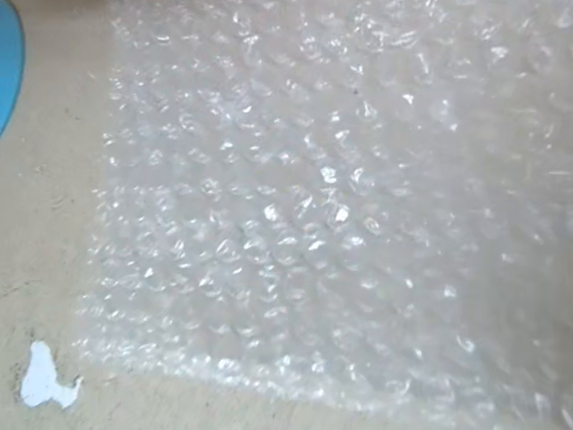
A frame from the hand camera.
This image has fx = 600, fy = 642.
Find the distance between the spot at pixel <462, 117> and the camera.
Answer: 146mm
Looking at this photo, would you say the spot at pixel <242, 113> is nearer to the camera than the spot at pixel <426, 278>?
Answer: nope
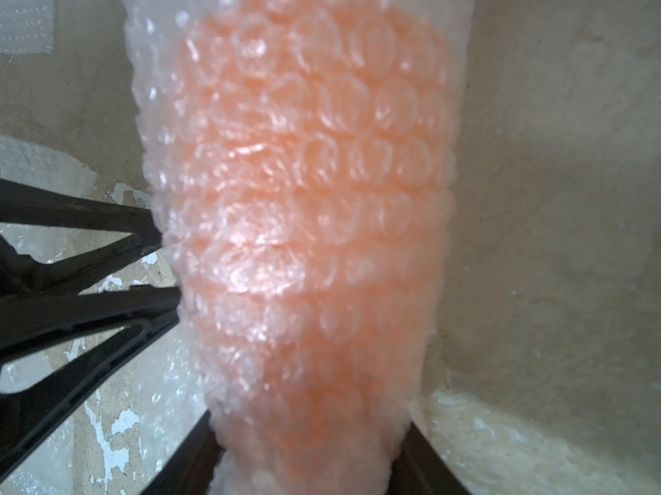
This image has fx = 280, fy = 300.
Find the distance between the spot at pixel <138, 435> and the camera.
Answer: 184mm
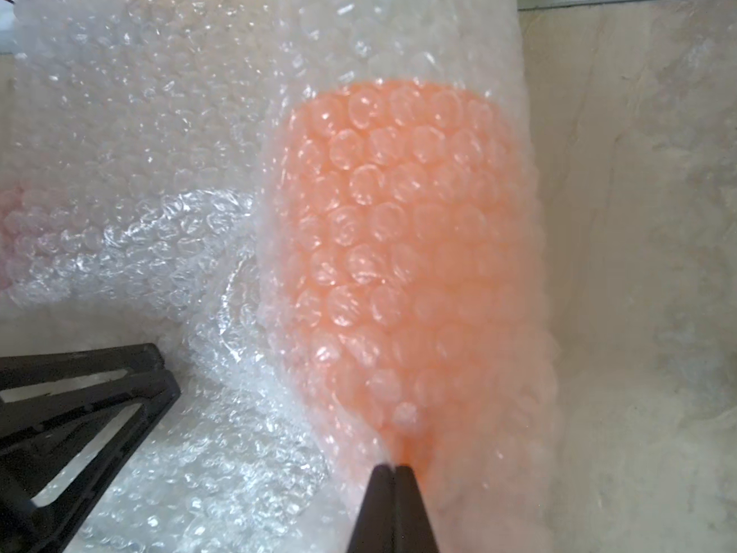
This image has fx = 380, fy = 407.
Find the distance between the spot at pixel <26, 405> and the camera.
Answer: 145mm
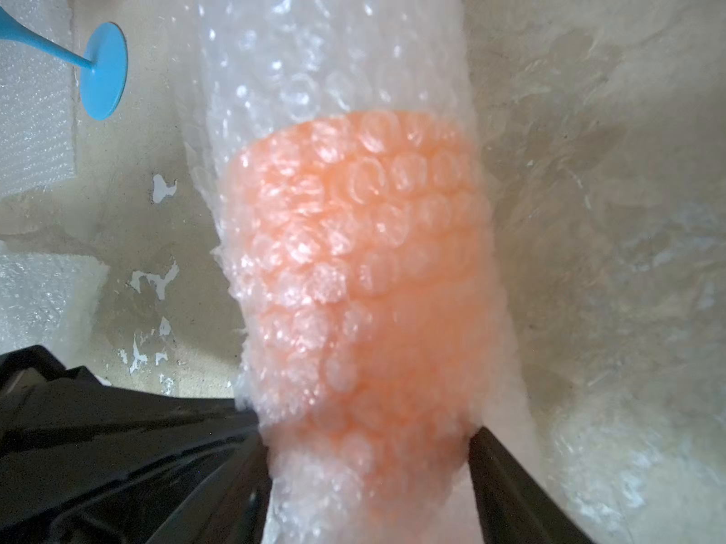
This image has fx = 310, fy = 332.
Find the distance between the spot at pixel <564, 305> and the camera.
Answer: 119mm
